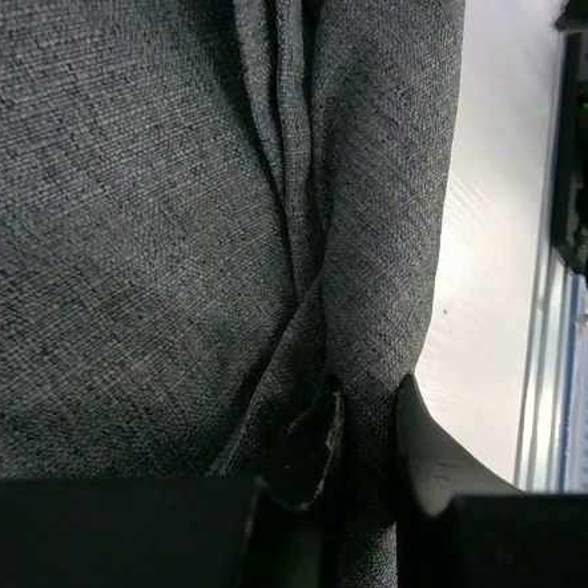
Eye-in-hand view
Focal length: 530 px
Looking at this frame, how far are the fingertips from the napkin at column 374, row 399?

It's 1.3 cm.

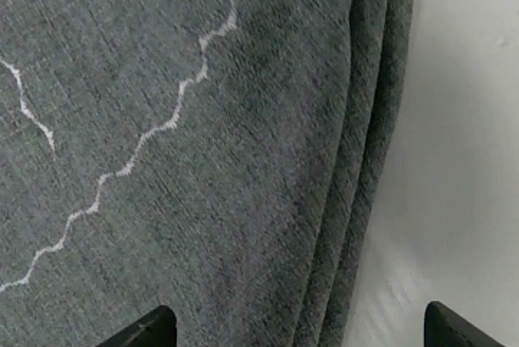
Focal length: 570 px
Looking at this frame, how far are the fingertips from the napkin at column 94, row 127?

It's 9.1 cm.

